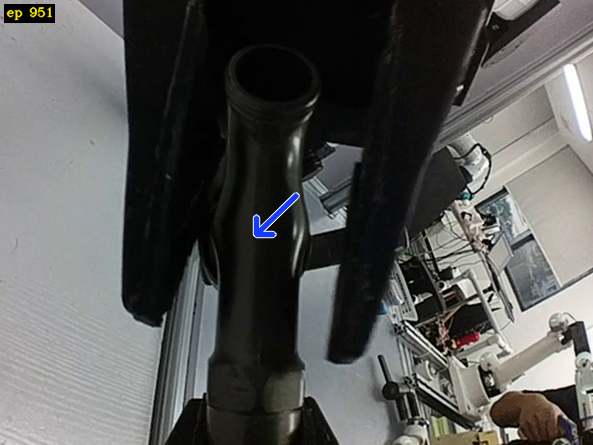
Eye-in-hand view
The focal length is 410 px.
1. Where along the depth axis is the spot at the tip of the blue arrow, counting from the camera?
3.2 in.
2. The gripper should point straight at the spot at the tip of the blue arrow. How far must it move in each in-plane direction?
0.0 in left, then 1.8 in up.
